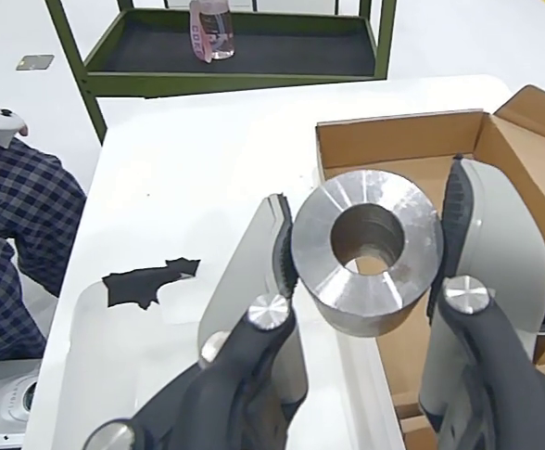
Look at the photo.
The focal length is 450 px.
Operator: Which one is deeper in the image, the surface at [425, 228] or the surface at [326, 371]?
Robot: surface at [326, 371]
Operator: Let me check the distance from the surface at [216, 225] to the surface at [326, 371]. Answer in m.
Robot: 0.206
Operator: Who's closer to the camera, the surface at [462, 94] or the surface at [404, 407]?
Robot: surface at [404, 407]
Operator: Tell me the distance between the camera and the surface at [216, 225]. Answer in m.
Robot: 0.509
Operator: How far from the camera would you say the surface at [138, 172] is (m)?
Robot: 0.580
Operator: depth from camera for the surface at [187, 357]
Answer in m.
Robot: 0.410
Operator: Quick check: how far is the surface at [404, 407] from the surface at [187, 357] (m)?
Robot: 0.198
